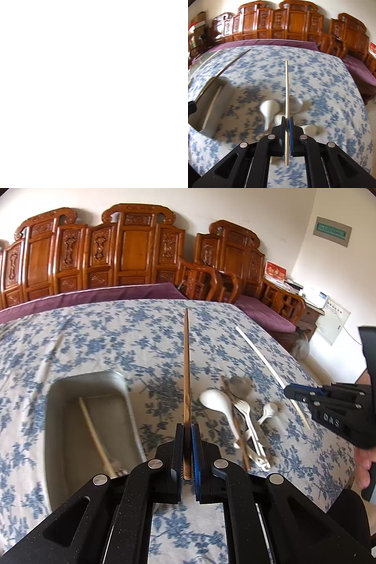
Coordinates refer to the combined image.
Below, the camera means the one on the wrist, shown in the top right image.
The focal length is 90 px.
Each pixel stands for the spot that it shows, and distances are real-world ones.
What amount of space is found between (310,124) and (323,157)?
174 millimetres

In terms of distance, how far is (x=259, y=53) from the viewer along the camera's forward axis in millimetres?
495

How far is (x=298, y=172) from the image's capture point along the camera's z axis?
14.4cm

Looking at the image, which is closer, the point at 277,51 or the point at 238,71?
the point at 238,71

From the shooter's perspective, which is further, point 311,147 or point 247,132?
point 247,132

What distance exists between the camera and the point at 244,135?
202 millimetres

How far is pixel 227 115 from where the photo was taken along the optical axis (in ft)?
0.775

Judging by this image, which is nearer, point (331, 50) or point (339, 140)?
point (339, 140)

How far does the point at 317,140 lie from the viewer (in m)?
0.195

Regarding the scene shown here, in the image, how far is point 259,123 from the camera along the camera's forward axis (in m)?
0.227

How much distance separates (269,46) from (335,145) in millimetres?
667

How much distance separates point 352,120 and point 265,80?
1.149 ft

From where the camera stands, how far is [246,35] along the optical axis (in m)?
1.088

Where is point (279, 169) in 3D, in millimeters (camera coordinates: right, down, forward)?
(-9, 173, 149)

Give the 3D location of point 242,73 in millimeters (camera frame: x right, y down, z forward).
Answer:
(-182, -95, 368)

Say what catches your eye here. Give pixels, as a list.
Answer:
- pale chopstick [286,92]

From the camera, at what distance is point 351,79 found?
37.2 centimetres

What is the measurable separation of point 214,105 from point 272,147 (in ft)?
0.735
